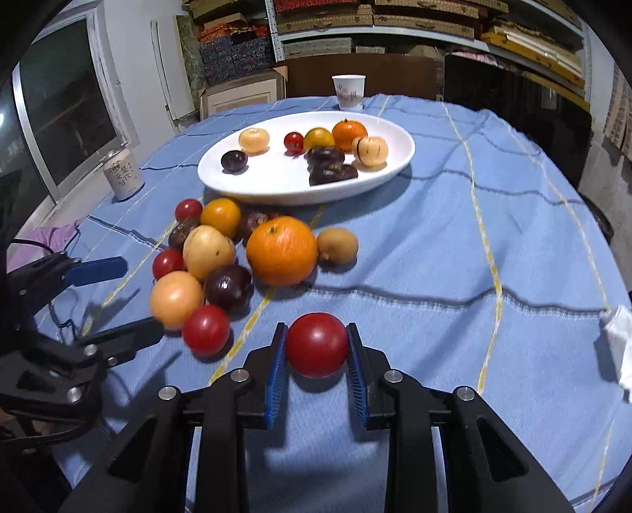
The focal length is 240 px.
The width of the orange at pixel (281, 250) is 44 mm.
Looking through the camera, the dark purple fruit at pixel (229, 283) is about 144 mm away.
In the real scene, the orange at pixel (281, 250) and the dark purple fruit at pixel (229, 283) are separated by 39 mm, point to point.
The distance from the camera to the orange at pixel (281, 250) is 142 mm.
